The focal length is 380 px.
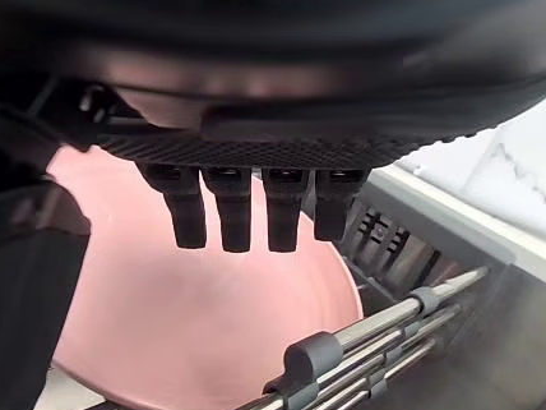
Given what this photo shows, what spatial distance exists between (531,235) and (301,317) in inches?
10.71

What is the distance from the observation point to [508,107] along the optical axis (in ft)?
0.216

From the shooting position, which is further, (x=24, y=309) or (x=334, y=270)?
(x=334, y=270)

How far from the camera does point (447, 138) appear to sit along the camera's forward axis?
0.071 metres

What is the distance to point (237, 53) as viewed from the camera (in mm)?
54

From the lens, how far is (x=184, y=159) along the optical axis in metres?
0.087

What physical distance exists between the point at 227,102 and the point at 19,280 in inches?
1.80

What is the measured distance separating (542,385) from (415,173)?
26.9 centimetres

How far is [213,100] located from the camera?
0.063m

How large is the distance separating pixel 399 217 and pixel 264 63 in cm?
27.2

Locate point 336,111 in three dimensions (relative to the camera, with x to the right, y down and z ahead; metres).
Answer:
(0.010, -0.015, 0.064)

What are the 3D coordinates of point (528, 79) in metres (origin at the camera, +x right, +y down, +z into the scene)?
(0.042, -0.021, 0.063)

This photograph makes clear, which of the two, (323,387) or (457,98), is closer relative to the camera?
(457,98)

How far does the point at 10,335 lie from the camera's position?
66 mm

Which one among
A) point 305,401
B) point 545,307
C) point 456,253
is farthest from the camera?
point 456,253

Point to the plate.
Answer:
(241, 321)

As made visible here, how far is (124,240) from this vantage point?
223mm

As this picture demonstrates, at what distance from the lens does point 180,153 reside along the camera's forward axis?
8.3cm
